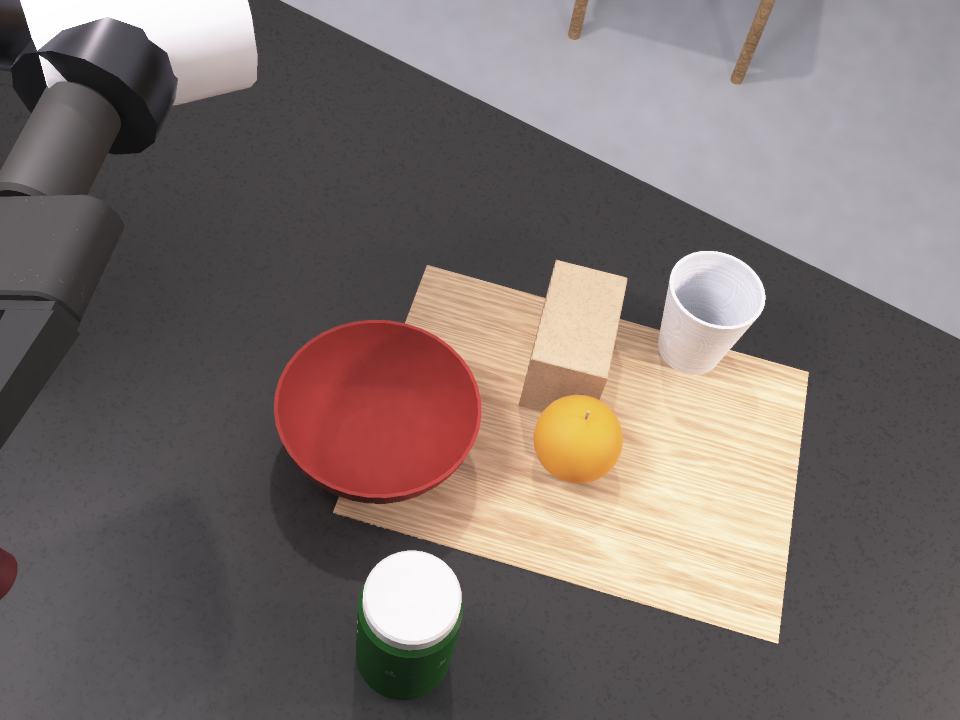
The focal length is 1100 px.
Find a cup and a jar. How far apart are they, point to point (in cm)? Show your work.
Cup: pixel (712, 301), depth ≈ 99.5 cm
Jar: pixel (407, 624), depth ≈ 71.4 cm
Difference across the image ≈ 34.1 cm
Depth difference = 99.5 - 71.4 = 28.1 cm
Total distance = √(difference across the image² + depth difference²) = √(34.1² + 28.1²) = 44.2 cm
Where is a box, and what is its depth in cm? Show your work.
Pixel: (574, 336)
Opposite edges: (561, 397), (593, 269)
Span in the image = √((593 - 561)² + (397 - 269)²) = 132 px
Real span ≈ 11.6 cm
Depth = focal length × real span / span in the image = 1100 × 11.6 / 132 = 96.7 cm
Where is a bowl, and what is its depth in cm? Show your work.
Pixel: (377, 411)
Opposite edges: (289, 454), (467, 365)
Span in the image = √((467 - 289)² + (454 - 365)²) = 199 px
Real span ≈ 16.0 cm
Depth = focal length × real span / span in the image = 1100 × 16.0 / 199 = 88.4 cm
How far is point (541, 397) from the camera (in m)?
0.94
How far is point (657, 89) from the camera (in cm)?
243.5
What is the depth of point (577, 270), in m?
0.95
